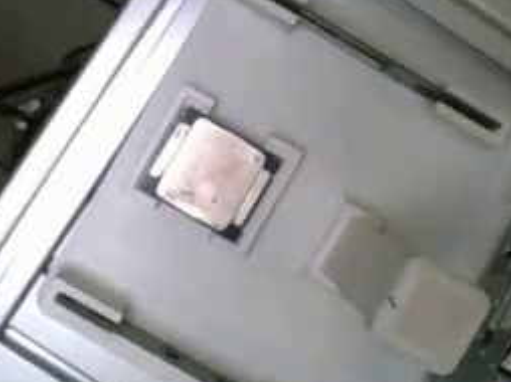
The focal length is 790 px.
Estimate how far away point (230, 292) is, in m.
0.38
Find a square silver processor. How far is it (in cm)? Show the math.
Position in the image: (214, 173)
Edge pixels: (163, 146), (257, 201)
Size in pixels = √((257 - 163)² + (201 - 146)²) = 109 px
Real size ≈ 5.0 cm
Distance from the camera = focal length × real size / size in pixels = 790 × 5.0 / 109 = 36.2 cm
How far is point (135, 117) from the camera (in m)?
0.39
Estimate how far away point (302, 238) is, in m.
0.38
